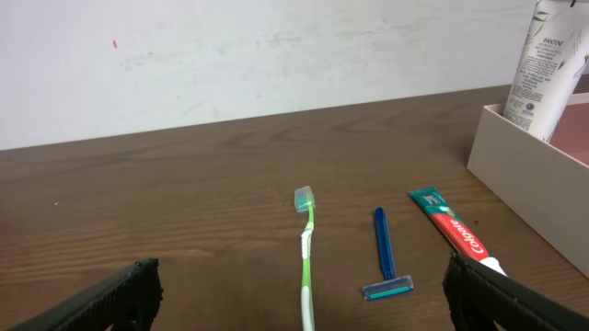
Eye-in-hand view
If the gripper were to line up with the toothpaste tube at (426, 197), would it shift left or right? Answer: right
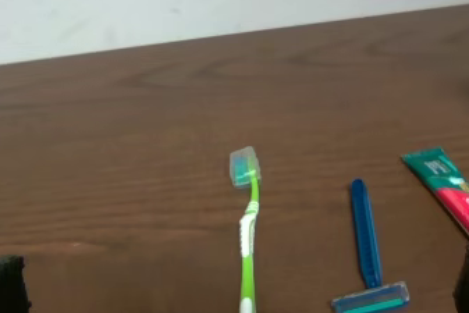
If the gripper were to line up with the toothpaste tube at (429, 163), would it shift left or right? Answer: right
